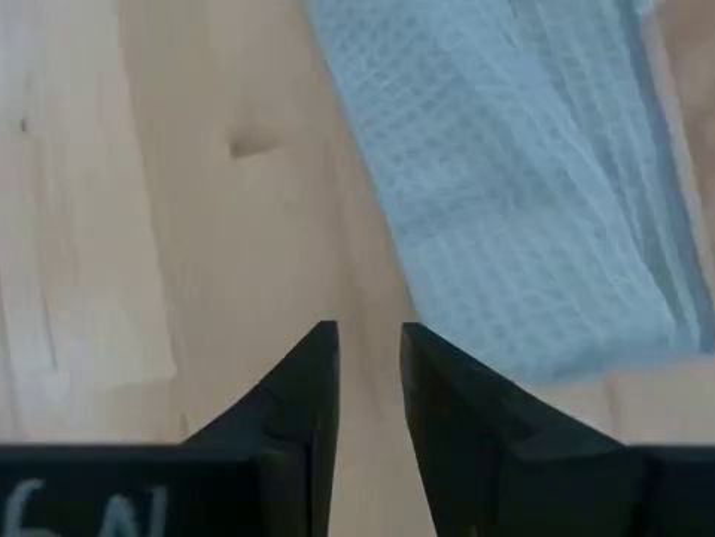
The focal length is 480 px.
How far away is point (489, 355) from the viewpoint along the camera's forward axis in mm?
203

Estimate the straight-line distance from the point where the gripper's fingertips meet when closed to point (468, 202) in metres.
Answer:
0.116

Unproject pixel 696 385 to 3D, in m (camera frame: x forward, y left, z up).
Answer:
(0.191, -0.130, -0.045)

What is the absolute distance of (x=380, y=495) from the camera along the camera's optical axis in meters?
0.210

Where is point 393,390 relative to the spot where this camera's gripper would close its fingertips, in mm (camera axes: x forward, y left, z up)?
(101, -10, -34)

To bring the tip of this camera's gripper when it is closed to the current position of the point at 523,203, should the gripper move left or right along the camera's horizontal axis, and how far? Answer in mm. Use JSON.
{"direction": "right", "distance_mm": 63}

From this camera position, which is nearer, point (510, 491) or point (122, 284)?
point (510, 491)

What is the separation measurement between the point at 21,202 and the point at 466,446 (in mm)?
269

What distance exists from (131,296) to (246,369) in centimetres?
7.0

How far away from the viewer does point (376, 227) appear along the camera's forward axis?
0.214 m

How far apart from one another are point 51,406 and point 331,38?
0.229 metres

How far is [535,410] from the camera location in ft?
0.226

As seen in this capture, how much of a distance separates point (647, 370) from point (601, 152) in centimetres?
8.8

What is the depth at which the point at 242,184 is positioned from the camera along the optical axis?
0.740ft

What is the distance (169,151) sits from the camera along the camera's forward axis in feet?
0.764

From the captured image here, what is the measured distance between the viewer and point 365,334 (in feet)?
0.700

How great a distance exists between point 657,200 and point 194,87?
0.210 meters

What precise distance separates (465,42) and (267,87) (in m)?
0.091

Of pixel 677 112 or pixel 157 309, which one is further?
pixel 157 309

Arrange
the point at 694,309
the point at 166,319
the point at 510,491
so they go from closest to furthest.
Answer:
the point at 510,491 → the point at 694,309 → the point at 166,319

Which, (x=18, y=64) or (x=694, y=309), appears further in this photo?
(x=18, y=64)

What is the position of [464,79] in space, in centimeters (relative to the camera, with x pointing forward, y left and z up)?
(20.8, -4.5, 8.0)

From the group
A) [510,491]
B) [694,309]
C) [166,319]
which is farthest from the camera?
[166,319]

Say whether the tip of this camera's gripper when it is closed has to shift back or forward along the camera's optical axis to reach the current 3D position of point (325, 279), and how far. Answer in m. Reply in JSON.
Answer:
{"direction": "forward", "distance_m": 0.108}

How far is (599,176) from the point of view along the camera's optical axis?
0.649ft

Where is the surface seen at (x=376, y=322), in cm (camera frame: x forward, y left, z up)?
(21.3, -0.8, -2.4)

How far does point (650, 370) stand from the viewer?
19.4 centimetres
